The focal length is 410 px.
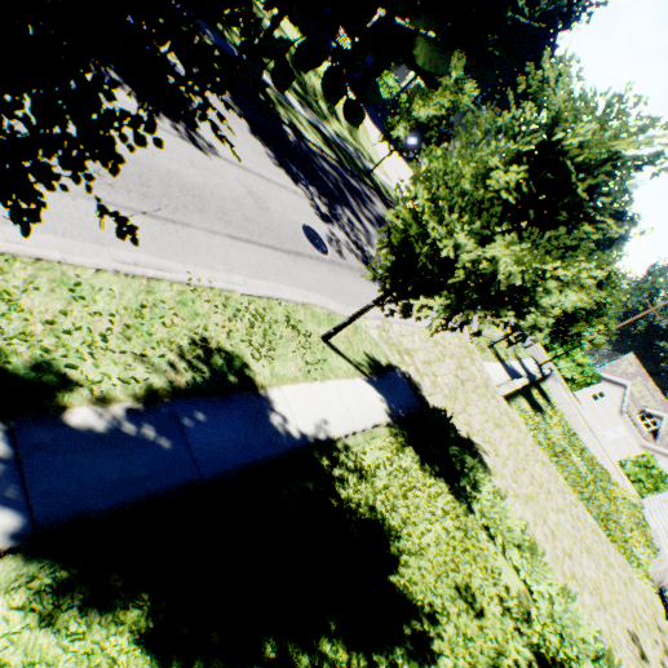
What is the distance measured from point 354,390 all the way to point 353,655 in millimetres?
4967

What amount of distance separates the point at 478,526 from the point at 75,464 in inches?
351

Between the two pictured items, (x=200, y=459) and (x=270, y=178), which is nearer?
(x=200, y=459)

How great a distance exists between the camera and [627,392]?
54.0 metres

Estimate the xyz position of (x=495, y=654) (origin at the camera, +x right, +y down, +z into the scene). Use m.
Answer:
(2.69, 5.35, 6.66)

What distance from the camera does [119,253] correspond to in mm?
5939

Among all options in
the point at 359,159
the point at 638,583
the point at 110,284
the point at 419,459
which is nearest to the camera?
the point at 110,284

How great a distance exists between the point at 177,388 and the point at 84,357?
3.92 ft

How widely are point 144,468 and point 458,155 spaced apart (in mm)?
7013

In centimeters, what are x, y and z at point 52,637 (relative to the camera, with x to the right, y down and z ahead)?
(-220, 238, 293)

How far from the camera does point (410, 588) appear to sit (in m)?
6.35

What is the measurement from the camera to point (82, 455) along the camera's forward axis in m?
3.85

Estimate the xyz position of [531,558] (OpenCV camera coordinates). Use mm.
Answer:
(4506, 5167, 9356)

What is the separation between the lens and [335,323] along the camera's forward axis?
32.8 ft

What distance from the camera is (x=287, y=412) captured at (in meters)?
6.72

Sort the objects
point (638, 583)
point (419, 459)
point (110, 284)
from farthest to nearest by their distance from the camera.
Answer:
point (638, 583) > point (419, 459) > point (110, 284)

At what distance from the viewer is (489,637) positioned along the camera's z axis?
682cm

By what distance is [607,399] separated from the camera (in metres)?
55.4

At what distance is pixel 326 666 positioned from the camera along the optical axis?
14.3ft

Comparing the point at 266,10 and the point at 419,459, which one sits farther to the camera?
the point at 419,459

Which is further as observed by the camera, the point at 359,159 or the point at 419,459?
the point at 359,159

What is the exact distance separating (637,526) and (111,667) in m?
29.7

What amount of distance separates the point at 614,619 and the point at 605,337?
65096 millimetres
